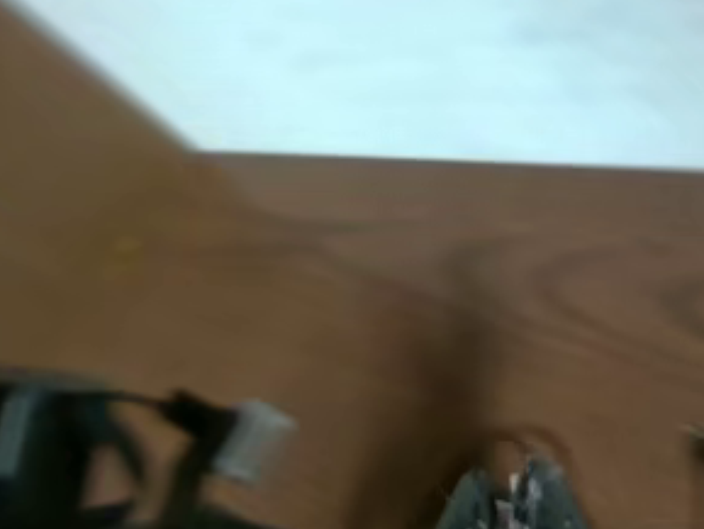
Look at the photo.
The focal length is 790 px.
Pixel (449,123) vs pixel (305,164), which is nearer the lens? pixel (449,123)
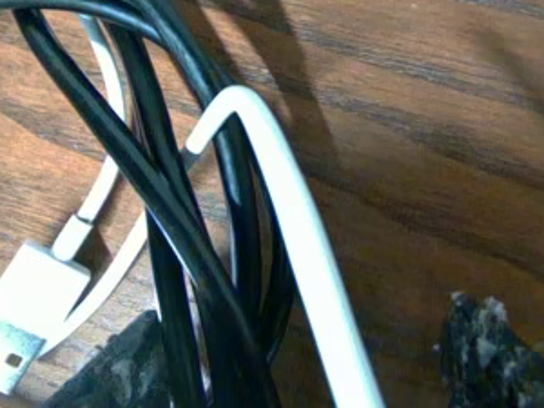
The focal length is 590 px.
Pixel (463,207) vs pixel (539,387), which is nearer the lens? pixel (539,387)
